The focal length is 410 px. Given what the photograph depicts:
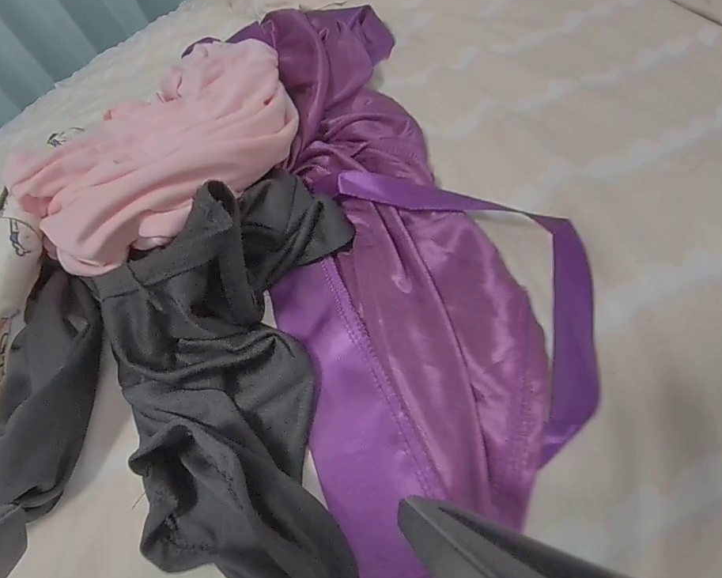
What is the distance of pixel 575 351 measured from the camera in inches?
6.40

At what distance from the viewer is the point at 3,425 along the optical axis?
17.5 centimetres

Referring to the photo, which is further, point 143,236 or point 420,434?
point 143,236

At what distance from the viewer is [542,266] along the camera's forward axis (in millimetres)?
189

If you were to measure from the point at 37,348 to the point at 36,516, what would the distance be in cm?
9.7

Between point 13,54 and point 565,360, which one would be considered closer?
point 565,360

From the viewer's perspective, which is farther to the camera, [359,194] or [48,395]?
[359,194]

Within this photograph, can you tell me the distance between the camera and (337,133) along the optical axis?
10.60 inches

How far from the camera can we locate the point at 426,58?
0.331 m

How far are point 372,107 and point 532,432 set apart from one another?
220 mm

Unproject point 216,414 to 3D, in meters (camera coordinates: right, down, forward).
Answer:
(-0.057, 0.053, 0.158)

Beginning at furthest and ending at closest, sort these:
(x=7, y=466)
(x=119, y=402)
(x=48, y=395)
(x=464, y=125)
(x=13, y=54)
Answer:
(x=13, y=54), (x=464, y=125), (x=119, y=402), (x=48, y=395), (x=7, y=466)

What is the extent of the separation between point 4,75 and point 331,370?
5.358 ft

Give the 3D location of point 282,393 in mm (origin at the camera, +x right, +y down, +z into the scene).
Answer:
(-32, 45, 171)

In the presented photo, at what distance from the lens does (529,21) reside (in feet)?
1.099

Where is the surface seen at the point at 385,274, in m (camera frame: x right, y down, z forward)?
(0.011, -0.006, 0.195)

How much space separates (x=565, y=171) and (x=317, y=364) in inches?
6.65

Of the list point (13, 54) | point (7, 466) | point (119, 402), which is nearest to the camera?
point (7, 466)

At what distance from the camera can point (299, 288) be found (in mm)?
210

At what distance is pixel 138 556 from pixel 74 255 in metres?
0.168

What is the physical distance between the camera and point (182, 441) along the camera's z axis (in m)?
0.151

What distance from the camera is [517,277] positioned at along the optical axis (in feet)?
0.616

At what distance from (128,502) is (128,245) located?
140 millimetres
